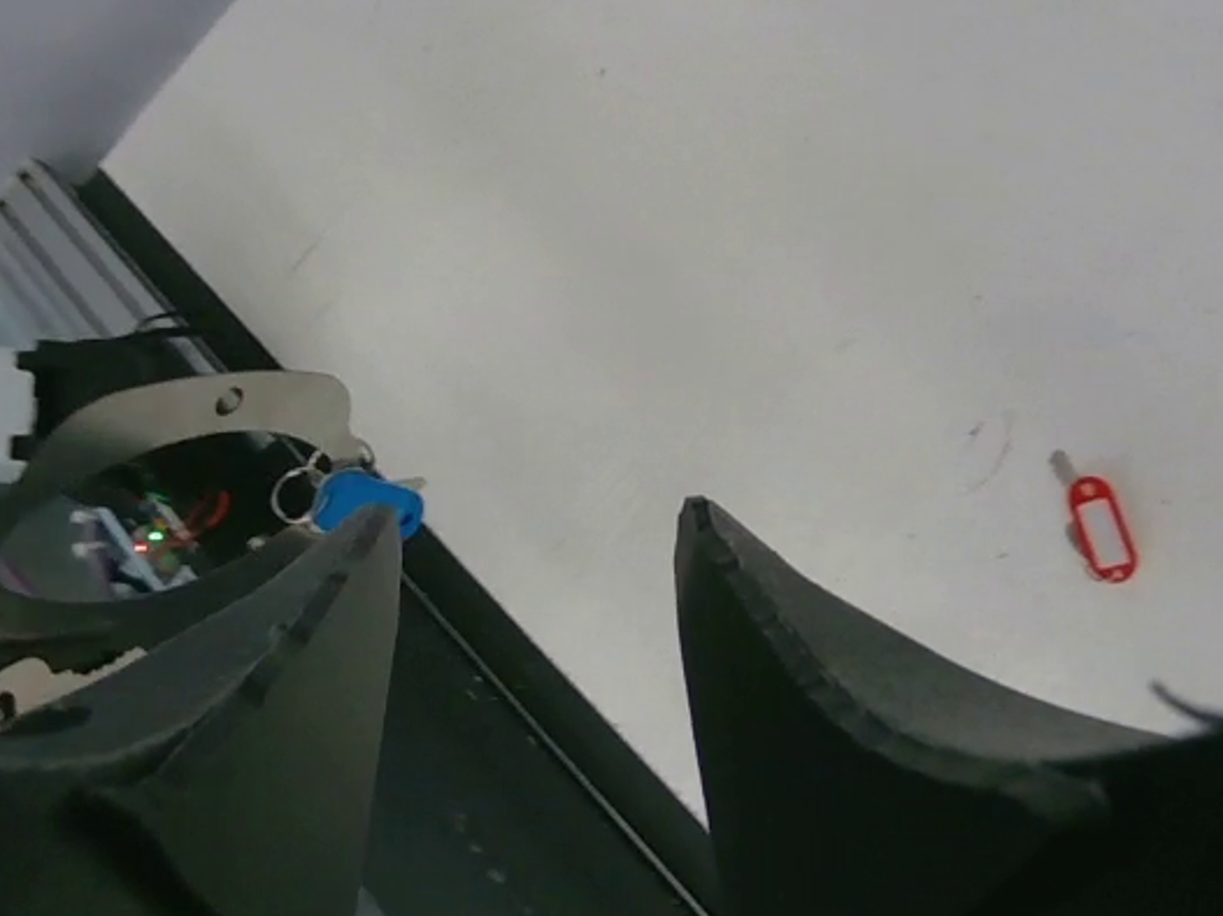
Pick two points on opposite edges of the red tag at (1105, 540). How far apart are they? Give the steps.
Actual span ≈ 4.9 cm
Edge pixels: (1084, 477), (1119, 582)
Apparent span = √((1119 − 1084)² + (582 − 477)²) = 111 px
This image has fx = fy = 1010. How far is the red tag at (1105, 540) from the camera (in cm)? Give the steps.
Distance = focal length × actual span / apparent span = 1010 × 4.9 / 111 = 44.6 cm
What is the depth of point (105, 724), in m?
0.07
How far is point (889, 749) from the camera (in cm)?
6.3
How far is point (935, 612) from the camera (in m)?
0.48
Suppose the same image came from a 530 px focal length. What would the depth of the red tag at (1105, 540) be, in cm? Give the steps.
Distance = focal length × actual span / apparent span = 530 × 4.9 / 111 = 23.4 cm
